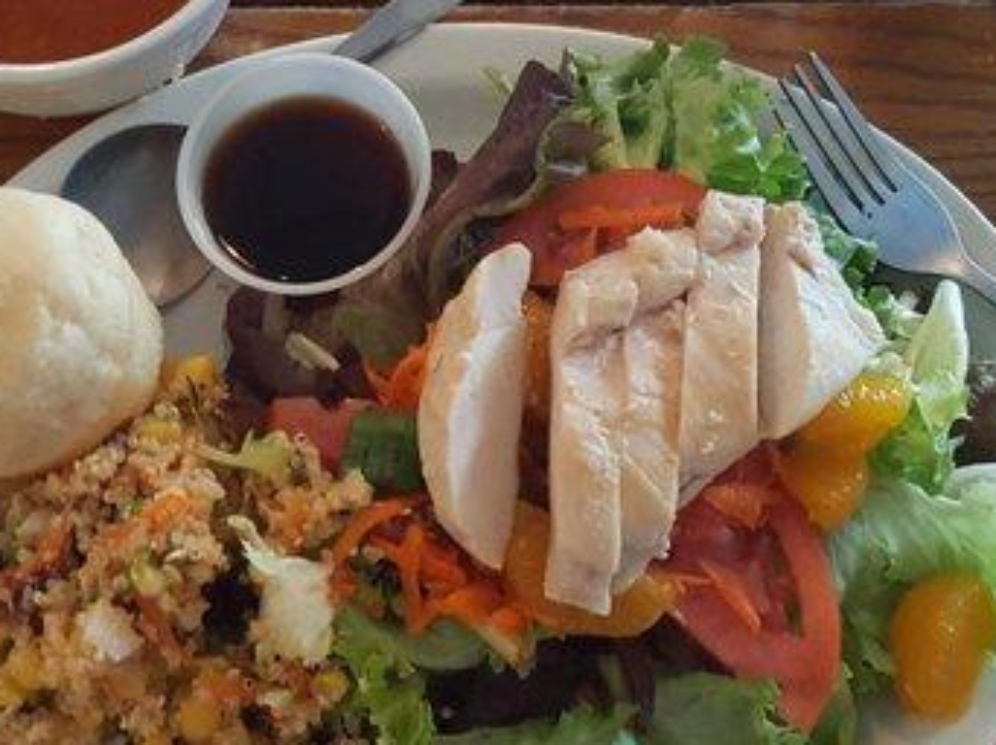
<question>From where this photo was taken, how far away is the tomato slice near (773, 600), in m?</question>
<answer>0.577</answer>
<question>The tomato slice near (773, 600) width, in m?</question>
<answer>0.036</answer>
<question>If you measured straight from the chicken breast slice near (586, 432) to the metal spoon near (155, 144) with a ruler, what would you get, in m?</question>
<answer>0.146</answer>
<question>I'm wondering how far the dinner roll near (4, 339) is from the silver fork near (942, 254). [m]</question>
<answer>0.231</answer>
